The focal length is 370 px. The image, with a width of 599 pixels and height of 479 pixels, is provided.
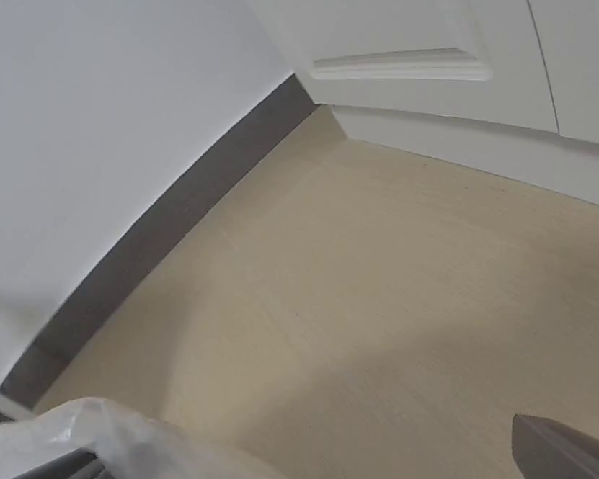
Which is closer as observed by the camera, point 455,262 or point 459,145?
point 455,262

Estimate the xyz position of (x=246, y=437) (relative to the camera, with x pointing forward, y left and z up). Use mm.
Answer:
(350, 56, -198)

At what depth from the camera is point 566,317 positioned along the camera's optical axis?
24.2 centimetres

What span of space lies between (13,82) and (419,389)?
2.432 ft

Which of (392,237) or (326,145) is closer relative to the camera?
(392,237)

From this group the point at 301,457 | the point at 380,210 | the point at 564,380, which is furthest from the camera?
the point at 380,210

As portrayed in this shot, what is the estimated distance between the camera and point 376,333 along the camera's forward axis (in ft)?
1.124

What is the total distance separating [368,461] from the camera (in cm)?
26.6

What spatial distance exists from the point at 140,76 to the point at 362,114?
41.0 centimetres

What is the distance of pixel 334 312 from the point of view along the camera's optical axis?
39.2 cm

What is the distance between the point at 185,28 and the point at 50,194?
1.263 feet

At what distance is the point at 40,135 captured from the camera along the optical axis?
57.3 cm

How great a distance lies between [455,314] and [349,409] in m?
0.124

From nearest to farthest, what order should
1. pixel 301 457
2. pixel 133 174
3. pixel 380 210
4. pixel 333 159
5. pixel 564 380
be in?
1. pixel 564 380
2. pixel 301 457
3. pixel 380 210
4. pixel 333 159
5. pixel 133 174

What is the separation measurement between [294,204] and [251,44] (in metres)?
0.354

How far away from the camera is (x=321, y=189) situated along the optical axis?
1.864 feet

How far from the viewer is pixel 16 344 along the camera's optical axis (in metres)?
0.655

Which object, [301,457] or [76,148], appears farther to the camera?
[76,148]

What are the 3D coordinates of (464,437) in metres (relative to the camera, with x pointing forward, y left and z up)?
(0.235, -0.117, -0.144)

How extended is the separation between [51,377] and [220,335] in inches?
20.21

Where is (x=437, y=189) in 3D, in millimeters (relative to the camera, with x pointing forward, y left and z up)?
(421, -162, 60)

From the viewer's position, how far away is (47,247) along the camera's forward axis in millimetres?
638

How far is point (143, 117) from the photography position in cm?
64.7
